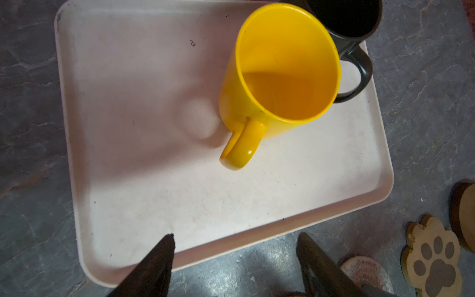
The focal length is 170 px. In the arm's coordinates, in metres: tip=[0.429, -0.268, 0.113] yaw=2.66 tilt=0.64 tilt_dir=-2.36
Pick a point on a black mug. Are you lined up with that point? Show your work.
Black mug: at (358, 19)
Where the gripper would land if lowered vertically: (215, 208)
Error right in the image ≈ 0.123 m
Error up in the image ≈ 0.169 m
Image right, in the arm's axes = (cos(yaw), sin(yaw)) = (cos(2.66), sin(2.66)) = (-0.886, 0.463)
Image up, in the arm's axes = (-sin(yaw), cos(yaw)) = (-0.463, -0.886)
Move = error right × image right + error up × image up = 0.123 × (-0.886, 0.463) + 0.169 × (-0.463, -0.886) = (-0.187, -0.093) m
Goal = tip + move = (0.429, -0.268) + (-0.187, -0.093) = (0.242, -0.361) m
Distance to move = √((-0.187)² + (-0.093)²) = 0.209 m
Lined up (within 0.02 m)? 0.209 ≥ 0.02, so no
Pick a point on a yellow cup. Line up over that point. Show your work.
Yellow cup: at (274, 32)
Where the gripper would land if lowered vertically: (215, 208)
Error right in the image ≈ 0.037 m
Error up in the image ≈ 0.141 m
Image right, in the arm's axes = (cos(yaw), sin(yaw)) = (cos(2.66), sin(2.66)) = (-0.886, 0.463)
Image up, in the arm's axes = (-sin(yaw), cos(yaw)) = (-0.463, -0.886)
Move = error right × image right + error up × image up = 0.037 × (-0.886, 0.463) + 0.141 × (-0.463, -0.886) = (-0.098, -0.108) m
Goal = tip + move = (0.429, -0.268) + (-0.098, -0.108) = (0.331, -0.376) m
Distance to move = √((-0.098)² + (-0.108)²) = 0.146 m
Lined up already (within 0.02 m)? 0.146 ≥ 0.02, so no
